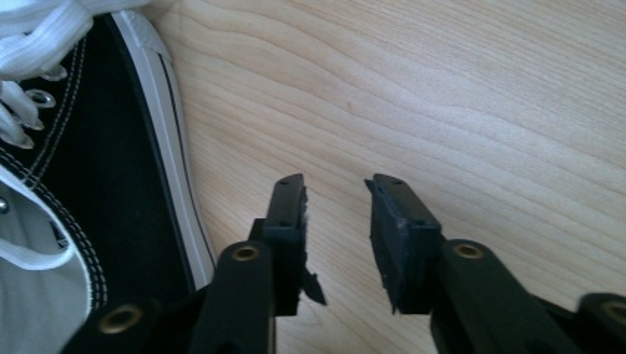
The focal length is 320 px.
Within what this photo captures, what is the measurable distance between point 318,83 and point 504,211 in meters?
0.111

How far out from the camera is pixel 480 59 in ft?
0.523

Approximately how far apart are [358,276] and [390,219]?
8.2 cm

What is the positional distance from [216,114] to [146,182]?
0.058m

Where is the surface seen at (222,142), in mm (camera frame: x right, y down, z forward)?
(-49, -19, 176)

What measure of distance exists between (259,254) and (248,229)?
10.0 centimetres

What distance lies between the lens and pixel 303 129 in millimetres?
170

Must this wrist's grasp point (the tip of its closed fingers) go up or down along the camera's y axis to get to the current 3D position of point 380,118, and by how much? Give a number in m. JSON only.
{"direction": "up", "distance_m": 0.036}

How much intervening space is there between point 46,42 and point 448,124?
6.92 inches

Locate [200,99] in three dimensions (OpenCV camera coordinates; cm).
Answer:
(-6.4, -4.4, 18.2)

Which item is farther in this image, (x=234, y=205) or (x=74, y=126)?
(x=234, y=205)

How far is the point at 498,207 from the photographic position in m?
0.149

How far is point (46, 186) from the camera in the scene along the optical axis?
0.109 metres

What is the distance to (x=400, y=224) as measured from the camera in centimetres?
7.4

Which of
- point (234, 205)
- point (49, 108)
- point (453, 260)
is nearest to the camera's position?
point (453, 260)

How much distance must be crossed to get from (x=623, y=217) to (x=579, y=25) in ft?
0.303

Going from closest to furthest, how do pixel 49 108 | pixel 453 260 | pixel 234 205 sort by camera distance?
pixel 453 260
pixel 49 108
pixel 234 205

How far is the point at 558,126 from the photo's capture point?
0.489 feet

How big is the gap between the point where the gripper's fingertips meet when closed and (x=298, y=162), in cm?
5.9

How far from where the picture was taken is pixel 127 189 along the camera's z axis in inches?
5.23

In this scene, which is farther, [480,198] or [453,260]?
[480,198]

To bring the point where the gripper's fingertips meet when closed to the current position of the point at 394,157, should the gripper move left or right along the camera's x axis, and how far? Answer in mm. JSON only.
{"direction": "right", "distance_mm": 32}

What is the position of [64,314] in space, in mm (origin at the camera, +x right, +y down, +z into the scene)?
(-110, 61, 141)

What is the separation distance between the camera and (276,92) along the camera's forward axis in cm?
17.5

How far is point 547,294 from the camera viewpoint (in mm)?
140

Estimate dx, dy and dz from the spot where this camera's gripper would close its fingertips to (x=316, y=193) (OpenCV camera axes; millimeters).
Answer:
(-7, 2, 51)

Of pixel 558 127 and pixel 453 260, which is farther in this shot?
pixel 558 127
